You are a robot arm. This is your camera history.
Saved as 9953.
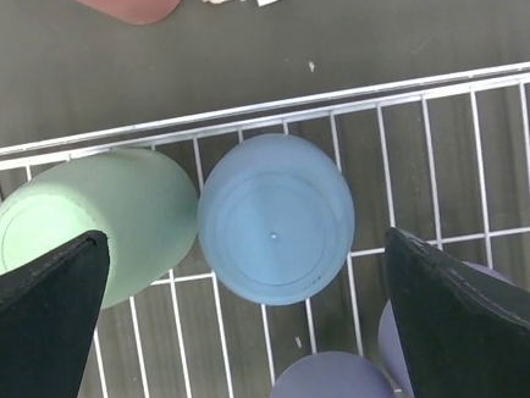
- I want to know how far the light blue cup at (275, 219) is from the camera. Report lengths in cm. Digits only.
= 17.1
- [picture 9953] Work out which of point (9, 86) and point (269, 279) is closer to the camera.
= point (269, 279)
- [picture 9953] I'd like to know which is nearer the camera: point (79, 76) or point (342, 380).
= point (342, 380)
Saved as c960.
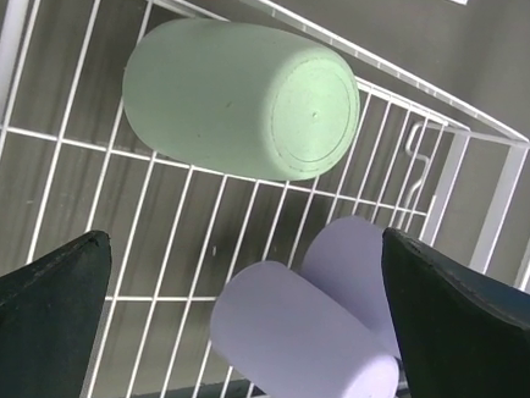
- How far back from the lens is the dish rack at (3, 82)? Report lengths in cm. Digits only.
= 12.7
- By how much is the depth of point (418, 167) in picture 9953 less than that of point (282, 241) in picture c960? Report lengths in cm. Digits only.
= 9.3
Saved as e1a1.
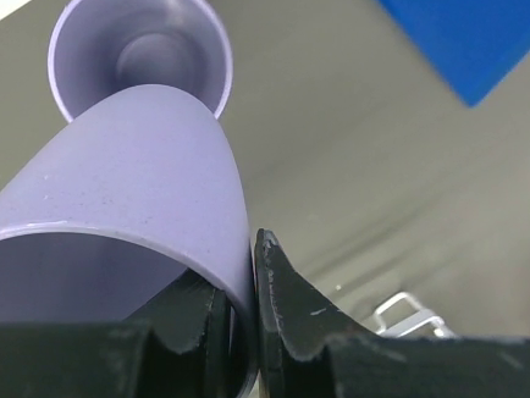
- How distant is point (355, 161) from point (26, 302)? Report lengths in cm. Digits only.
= 29.6
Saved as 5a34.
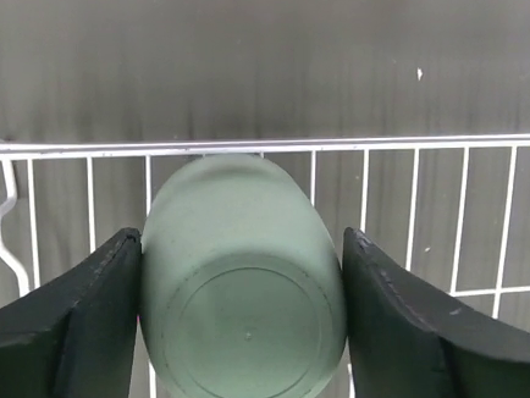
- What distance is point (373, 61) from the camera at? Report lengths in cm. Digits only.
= 27.0
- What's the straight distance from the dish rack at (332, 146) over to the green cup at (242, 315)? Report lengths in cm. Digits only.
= 12.3
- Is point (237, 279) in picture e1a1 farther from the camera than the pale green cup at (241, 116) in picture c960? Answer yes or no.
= No
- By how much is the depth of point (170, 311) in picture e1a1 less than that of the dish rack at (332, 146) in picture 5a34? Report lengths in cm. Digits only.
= 14.2
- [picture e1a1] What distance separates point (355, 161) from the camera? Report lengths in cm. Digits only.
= 38.7
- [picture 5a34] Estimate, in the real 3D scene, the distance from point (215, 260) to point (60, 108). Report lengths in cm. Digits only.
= 16.8
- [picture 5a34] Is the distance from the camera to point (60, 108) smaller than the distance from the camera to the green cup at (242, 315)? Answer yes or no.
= No
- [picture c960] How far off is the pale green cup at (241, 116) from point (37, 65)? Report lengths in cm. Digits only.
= 14.7
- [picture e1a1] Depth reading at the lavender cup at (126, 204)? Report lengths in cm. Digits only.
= 9.9
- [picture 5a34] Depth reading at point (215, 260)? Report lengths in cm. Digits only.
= 12.1
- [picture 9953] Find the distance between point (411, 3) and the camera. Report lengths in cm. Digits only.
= 30.6
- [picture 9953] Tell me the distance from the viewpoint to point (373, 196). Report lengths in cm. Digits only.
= 31.9
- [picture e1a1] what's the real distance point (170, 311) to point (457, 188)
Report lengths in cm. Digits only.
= 36.9
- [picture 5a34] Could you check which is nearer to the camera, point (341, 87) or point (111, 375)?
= point (111, 375)
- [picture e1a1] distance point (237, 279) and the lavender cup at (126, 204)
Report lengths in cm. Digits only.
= 2.8
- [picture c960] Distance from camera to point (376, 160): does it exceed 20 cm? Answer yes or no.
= Yes
